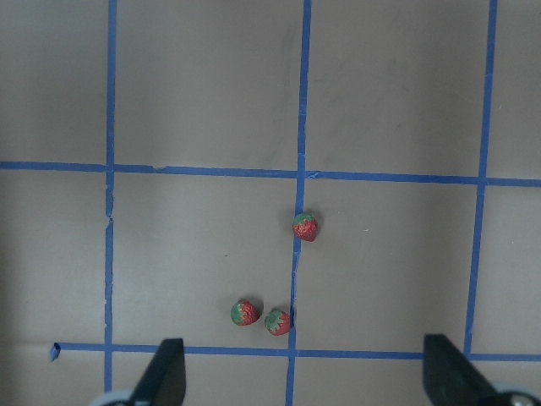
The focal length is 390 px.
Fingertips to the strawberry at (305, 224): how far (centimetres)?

32.3 centimetres

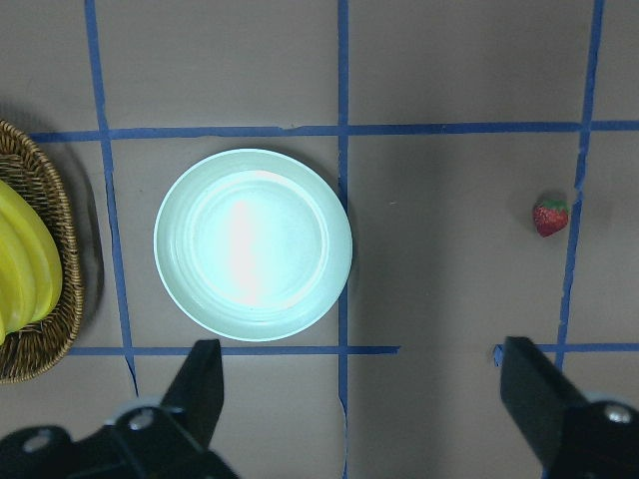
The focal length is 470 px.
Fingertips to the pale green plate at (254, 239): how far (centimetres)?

33.1 centimetres

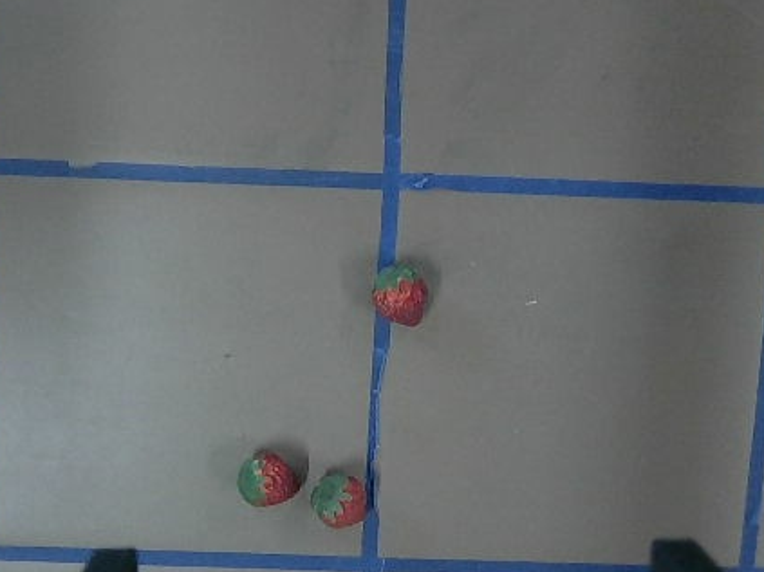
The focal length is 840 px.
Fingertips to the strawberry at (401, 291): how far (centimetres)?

31.6 centimetres

